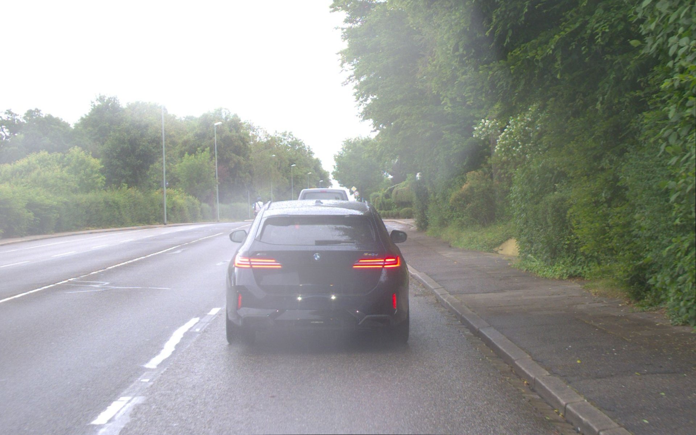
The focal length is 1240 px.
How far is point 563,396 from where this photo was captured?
30.3 feet

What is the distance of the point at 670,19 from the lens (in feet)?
36.4

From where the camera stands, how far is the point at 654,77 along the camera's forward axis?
518 inches

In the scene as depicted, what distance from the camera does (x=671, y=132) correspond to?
1207 cm

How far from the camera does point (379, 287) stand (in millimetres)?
11779

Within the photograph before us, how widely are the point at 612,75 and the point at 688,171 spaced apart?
217 centimetres

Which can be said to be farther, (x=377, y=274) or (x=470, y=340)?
(x=470, y=340)

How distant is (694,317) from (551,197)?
10.2 metres

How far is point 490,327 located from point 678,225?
8.64 feet

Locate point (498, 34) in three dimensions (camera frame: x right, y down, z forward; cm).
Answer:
(175, -202, 1415)

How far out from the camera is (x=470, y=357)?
38.7 ft

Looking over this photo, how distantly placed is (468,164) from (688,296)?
25201 millimetres

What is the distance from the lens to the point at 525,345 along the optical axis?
39.3 feet

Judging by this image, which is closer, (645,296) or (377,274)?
(377,274)

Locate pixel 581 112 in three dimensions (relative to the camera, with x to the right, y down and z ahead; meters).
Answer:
(2.87, -1.22, 15.12)

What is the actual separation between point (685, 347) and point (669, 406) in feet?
9.43

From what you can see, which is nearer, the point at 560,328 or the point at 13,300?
the point at 560,328

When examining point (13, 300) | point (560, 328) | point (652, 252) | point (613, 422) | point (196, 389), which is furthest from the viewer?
point (13, 300)

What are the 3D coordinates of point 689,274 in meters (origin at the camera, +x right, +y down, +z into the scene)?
(3.37, 0.60, 12.17)

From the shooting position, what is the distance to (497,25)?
46.0 ft

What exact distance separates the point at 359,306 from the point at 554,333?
2.51 metres

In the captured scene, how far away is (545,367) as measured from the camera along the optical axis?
10616 millimetres

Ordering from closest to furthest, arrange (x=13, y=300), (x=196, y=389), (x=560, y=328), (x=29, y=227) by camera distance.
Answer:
(x=196, y=389)
(x=560, y=328)
(x=13, y=300)
(x=29, y=227)
